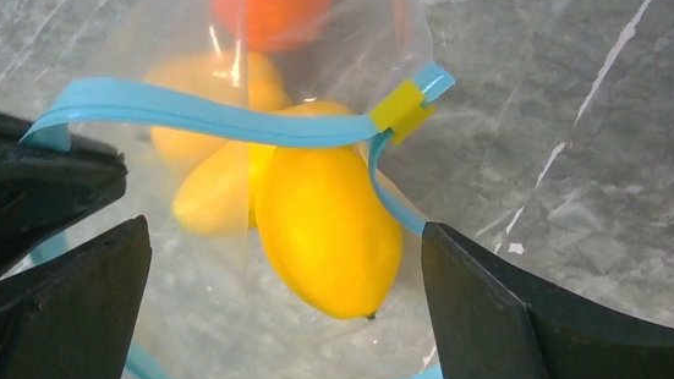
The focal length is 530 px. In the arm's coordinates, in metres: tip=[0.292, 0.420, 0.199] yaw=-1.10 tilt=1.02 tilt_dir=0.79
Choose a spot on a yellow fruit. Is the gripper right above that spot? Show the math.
Yellow fruit: pixel (323, 212)
Going straight down, the gripper lands at: (397, 223)
Offset right in the picture: about -0.025 m
Offset up in the picture: about 0.005 m
Picture right, in the arm's axes = (cos(yaw), sin(yaw)) = (cos(-1.10), sin(-1.10)) = (0.454, -0.891)
Picture up, in the arm's axes = (-sin(yaw), cos(yaw)) = (0.891, 0.454)
Move = offset right * picture right + offset up * picture up = -0.025 * (0.454, -0.891) + 0.005 * (0.891, 0.454) = (-0.007, 0.025) m
New position = tip + move = (0.292, 0.420) + (-0.007, 0.025) = (0.285, 0.445) m
Distance to move = sqrt((-0.007)^2 + 0.025^2) = 0.026 m
Lined up (within 0.02 m)? 0.026 >= 0.02, so no
